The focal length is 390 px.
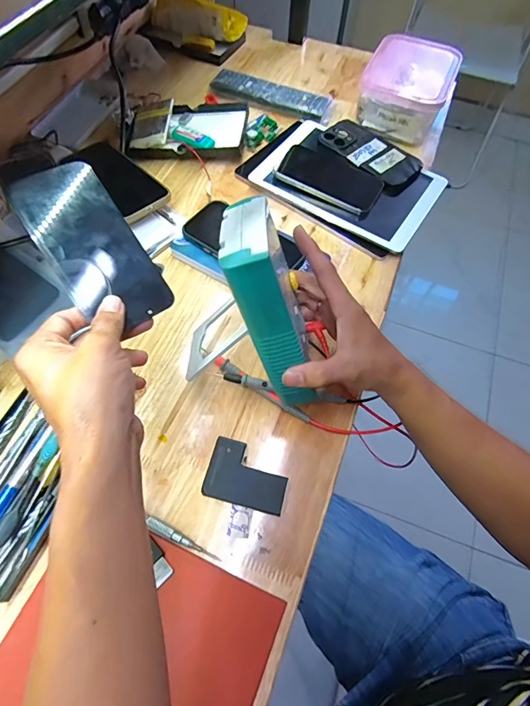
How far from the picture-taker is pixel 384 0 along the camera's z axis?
1697 mm

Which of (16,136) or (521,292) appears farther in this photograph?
(521,292)

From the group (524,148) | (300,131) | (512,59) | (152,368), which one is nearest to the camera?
(152,368)

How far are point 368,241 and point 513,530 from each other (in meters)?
0.36

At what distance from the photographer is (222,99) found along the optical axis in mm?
646

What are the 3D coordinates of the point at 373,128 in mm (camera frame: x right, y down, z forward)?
(168, -350, 613)

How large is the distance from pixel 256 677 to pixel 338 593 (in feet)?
0.74

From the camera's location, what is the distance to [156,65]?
71.1cm

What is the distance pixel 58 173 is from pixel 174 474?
281 millimetres

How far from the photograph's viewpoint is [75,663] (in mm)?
188

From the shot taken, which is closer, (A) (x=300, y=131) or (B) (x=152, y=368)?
(B) (x=152, y=368)

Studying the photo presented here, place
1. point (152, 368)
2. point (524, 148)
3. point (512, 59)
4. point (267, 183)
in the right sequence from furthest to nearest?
point (524, 148) → point (512, 59) → point (267, 183) → point (152, 368)

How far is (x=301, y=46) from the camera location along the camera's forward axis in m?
0.76

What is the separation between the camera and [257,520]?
0.36 m

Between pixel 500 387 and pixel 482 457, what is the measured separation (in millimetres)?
1255

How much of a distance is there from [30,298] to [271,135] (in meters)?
0.43

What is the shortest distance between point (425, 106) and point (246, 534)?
615mm

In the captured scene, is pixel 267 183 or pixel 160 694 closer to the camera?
pixel 160 694

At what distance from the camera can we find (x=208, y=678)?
0.996 feet

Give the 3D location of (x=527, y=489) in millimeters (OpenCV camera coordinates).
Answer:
(236, 123, 352)

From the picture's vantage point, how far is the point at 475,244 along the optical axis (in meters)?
1.69

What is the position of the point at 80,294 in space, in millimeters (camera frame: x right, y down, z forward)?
(-141, -45, 300)

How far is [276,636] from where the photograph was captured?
32.2cm
